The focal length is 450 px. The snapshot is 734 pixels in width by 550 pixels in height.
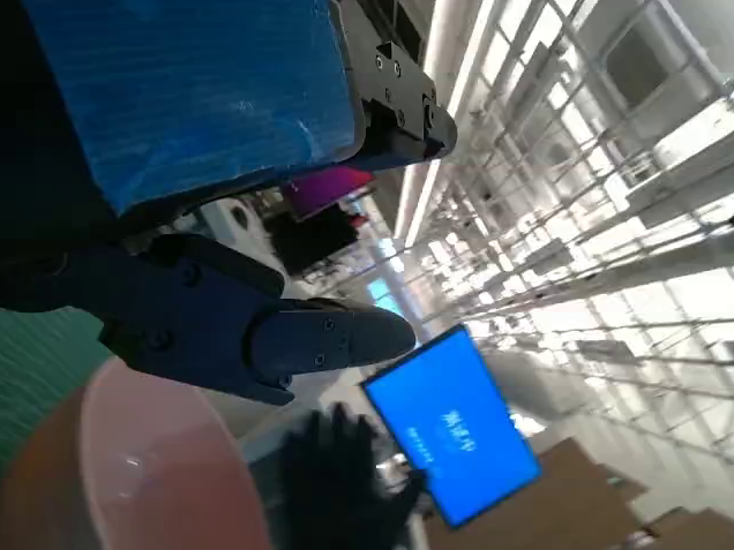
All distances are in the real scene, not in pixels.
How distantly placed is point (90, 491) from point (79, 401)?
0.200ft

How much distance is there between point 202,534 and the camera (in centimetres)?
34.3

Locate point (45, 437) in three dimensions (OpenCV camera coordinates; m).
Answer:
(-0.179, 0.091, 0.248)

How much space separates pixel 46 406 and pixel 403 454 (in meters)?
1.059

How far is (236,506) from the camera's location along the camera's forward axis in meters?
0.359

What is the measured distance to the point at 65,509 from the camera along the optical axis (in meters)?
0.206

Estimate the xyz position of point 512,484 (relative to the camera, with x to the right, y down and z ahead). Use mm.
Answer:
(415, 598, 1276)

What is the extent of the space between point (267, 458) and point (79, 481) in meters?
0.973

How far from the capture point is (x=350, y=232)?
2.057 meters

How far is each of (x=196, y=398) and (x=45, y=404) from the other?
0.351ft

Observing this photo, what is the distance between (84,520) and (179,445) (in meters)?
0.166

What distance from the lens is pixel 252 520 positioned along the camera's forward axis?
0.354 metres

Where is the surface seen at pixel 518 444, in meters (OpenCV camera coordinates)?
(0.426, 0.476, 1.261)

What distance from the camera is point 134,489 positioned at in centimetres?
34.1

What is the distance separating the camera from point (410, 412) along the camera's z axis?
1.238 metres

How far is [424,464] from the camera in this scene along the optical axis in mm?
1255

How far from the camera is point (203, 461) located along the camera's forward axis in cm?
36.6
